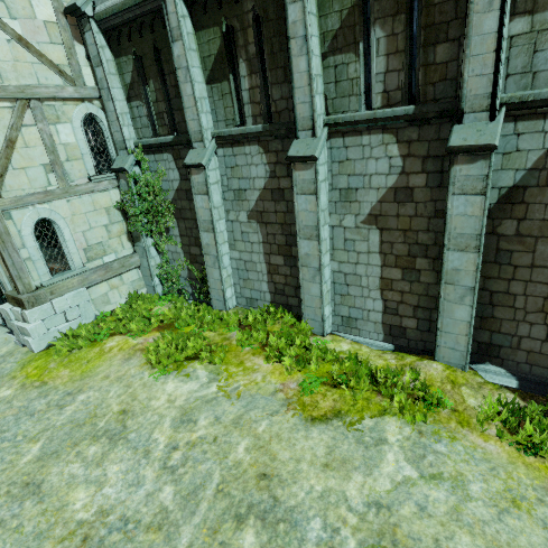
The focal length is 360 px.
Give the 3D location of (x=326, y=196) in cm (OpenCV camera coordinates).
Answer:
(138, -196, 922)

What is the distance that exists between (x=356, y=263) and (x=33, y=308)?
9759 millimetres

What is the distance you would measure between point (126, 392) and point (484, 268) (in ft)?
29.5

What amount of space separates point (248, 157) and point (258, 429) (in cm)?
725

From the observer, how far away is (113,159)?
13310 millimetres

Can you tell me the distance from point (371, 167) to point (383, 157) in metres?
0.36

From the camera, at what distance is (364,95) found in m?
8.11

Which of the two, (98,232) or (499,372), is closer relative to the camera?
(499,372)

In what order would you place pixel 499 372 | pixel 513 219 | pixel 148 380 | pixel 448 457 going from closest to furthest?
pixel 448 457
pixel 513 219
pixel 499 372
pixel 148 380

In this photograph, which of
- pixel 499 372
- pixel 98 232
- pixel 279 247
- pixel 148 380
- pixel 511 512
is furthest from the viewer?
pixel 98 232

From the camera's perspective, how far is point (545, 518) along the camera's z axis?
16.1 feet

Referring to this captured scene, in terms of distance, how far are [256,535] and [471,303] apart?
19.6 feet

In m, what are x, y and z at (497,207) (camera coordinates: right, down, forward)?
(4.56, -1.34, 7.09)

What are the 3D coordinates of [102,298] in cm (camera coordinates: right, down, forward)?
(-606, 92, 1323)

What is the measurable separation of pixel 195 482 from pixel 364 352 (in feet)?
16.4

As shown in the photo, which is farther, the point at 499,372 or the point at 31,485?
the point at 499,372

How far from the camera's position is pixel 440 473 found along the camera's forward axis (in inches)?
219

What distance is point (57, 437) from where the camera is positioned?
816 centimetres

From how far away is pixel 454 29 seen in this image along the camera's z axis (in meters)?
6.71

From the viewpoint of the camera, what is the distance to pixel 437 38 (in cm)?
690

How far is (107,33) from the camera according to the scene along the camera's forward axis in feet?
39.0

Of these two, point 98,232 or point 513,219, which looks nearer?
point 513,219

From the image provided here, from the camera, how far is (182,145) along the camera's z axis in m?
11.7
